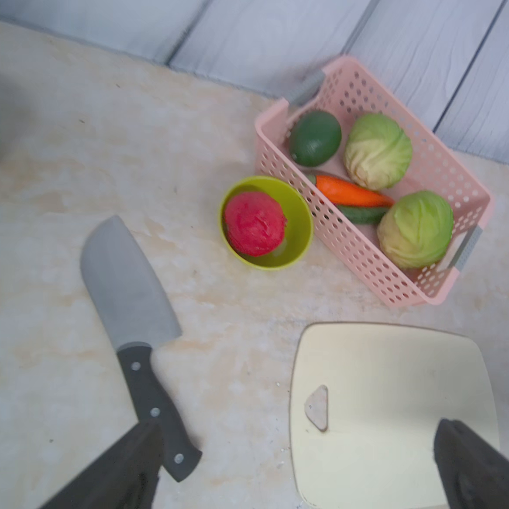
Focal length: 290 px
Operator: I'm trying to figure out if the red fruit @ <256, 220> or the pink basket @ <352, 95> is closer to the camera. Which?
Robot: red fruit
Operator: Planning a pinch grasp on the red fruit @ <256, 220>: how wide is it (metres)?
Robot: 0.065
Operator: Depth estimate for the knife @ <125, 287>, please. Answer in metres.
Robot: 0.319
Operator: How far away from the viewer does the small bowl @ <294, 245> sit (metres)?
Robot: 0.355
